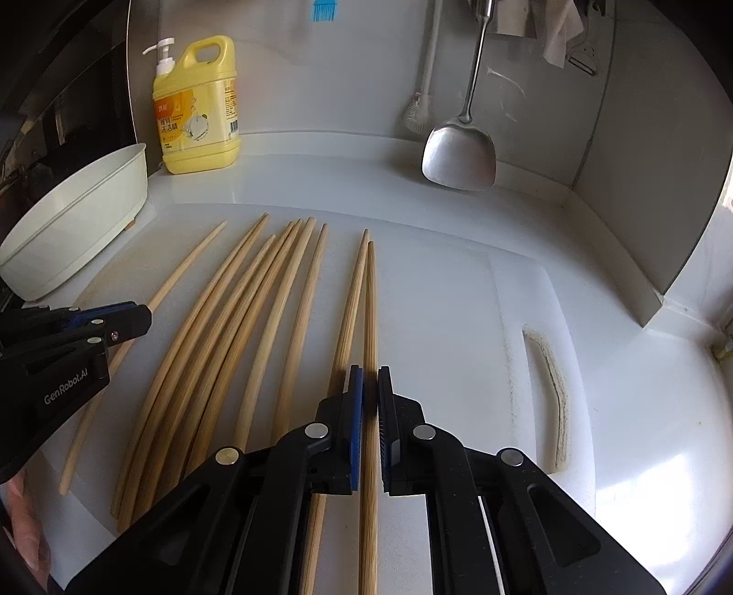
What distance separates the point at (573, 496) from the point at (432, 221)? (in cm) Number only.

25.6

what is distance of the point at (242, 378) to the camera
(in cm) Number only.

12.3

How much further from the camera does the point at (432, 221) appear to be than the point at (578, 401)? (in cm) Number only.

13.8

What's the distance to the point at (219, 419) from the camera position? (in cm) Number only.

10.7

